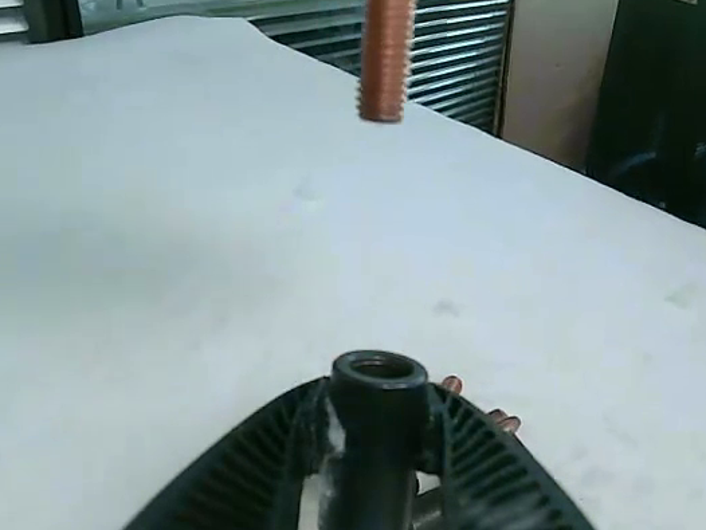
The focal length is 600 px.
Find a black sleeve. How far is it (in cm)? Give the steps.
Location: (373, 438)
Edges: (326, 445), (419, 460)
Size in the image = sqrt((419 - 326)**2 + (460 - 445)**2) = 94 px
True size ~ 2.0 cm
Depth = focal length * true size / size in the image = 600 * 2.0 / 94 = 12.8 cm
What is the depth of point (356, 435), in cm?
12.2
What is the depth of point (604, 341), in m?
0.328
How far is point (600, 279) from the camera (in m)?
0.375
